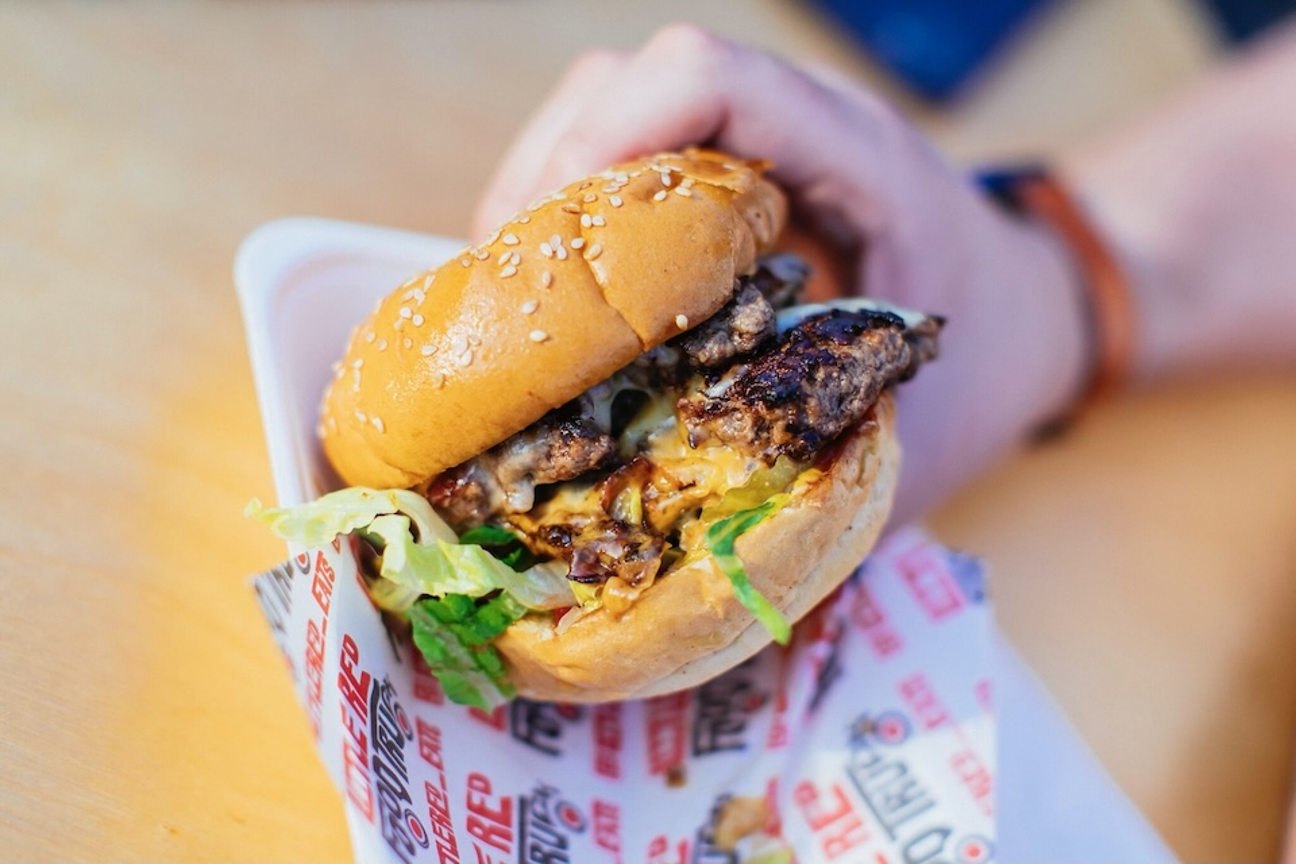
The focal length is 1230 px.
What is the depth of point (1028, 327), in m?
0.373
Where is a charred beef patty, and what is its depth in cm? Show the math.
Pixel: (708, 405)
Edge pixels: (461, 531), (938, 320)
Apparent size = sqrt((938 - 461)**2 + (531 - 320)**2) = 522 px
Real size ~ 10.5 cm
Distance from the camera = focal length * real size / apparent size = 1230 * 10.5 / 522 = 24.7 cm
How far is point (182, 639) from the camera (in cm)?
28.1
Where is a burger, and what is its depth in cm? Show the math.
Pixel: (614, 436)
Edge pixels: (296, 539), (933, 317)
Apparent size = sqrt((933 - 296)**2 + (539 - 317)**2) = 675 px
Real size ~ 13.5 cm
Distance from the camera = focal length * real size / apparent size = 1230 * 13.5 / 675 = 24.6 cm
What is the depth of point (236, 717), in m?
0.274
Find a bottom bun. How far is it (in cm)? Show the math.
Pixel: (705, 597)
Edge pixels: (535, 698), (899, 459)
Apparent size = sqrt((899 - 535)**2 + (698 - 459)**2) = 435 px
Real size ~ 8.8 cm
Distance from the camera = focal length * real size / apparent size = 1230 * 8.8 / 435 = 24.9 cm
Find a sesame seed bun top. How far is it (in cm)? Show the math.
Pixel: (543, 312)
Edge pixels: (324, 446), (762, 178)
Apparent size = sqrt((762 - 324)**2 + (446 - 178)**2) = 513 px
Real size ~ 9.8 cm
Distance from the camera = focal length * real size / apparent size = 1230 * 9.8 / 513 = 23.5 cm
